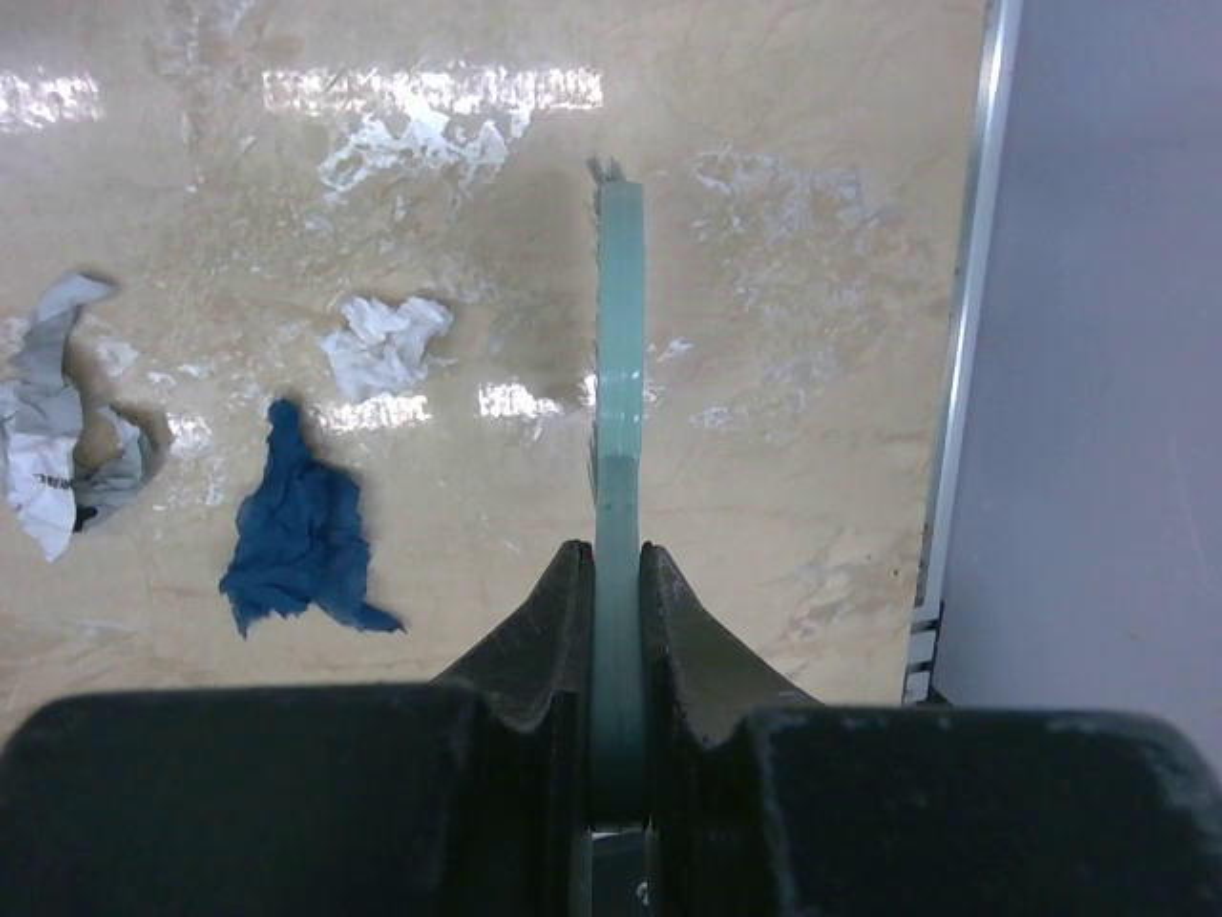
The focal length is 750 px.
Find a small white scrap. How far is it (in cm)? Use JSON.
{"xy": [382, 344], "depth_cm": 29.6}
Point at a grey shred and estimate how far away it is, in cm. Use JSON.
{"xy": [48, 413], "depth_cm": 27.6}
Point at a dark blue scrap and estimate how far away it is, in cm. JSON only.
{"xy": [298, 545], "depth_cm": 30.9}
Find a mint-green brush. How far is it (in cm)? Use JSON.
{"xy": [615, 344], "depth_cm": 15.9}
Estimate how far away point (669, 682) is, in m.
0.083
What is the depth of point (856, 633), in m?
0.409
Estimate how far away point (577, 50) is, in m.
0.273
